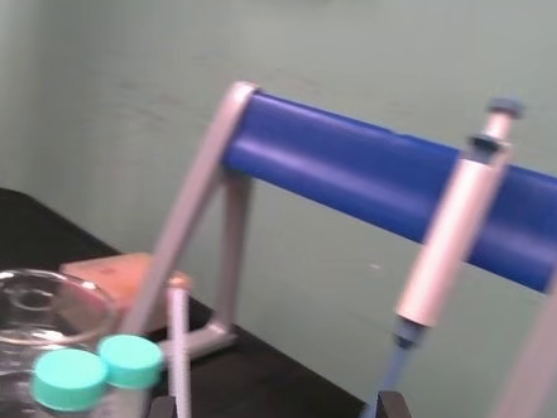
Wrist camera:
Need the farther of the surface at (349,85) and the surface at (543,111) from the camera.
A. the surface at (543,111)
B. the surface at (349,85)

B

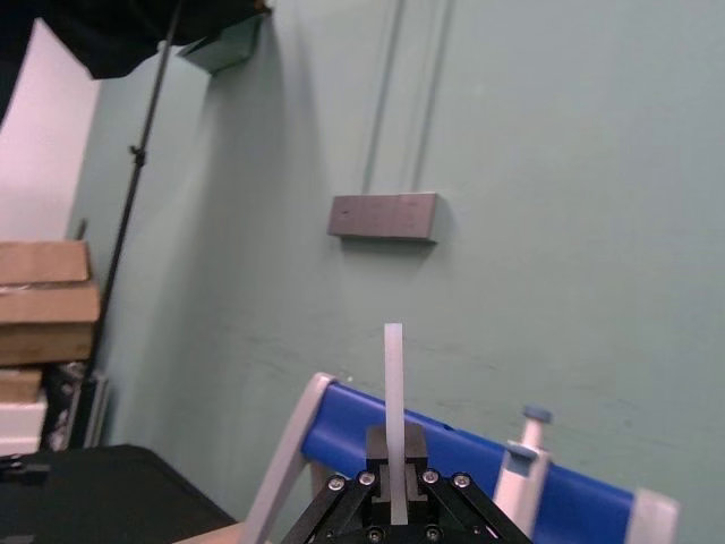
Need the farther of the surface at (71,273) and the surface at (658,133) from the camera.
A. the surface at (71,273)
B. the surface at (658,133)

A

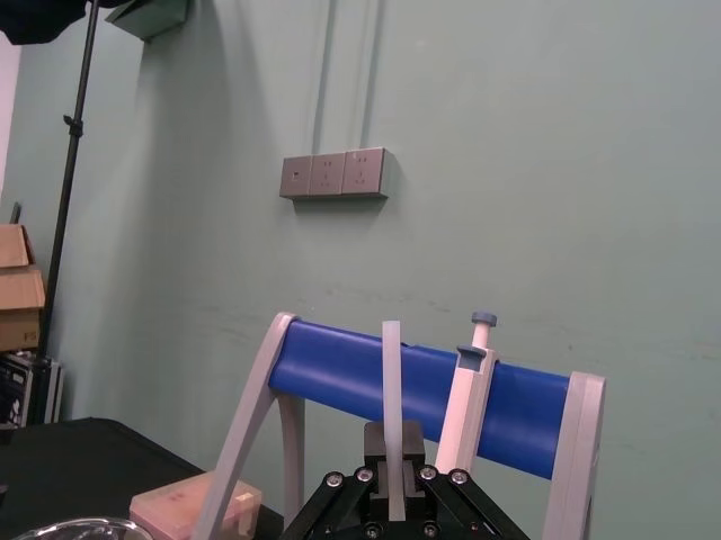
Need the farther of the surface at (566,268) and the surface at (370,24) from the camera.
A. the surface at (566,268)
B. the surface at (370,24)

B

